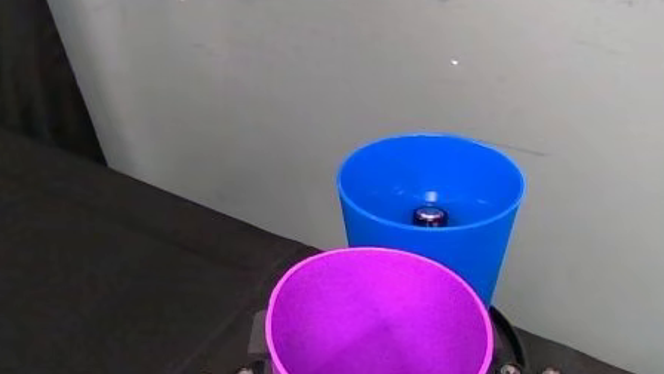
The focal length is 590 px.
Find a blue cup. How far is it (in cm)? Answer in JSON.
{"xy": [394, 178], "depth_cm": 22.4}
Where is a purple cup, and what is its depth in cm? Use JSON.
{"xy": [378, 337], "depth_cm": 15.0}
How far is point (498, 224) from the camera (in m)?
0.181
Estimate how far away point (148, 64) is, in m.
0.912
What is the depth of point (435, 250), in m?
0.180
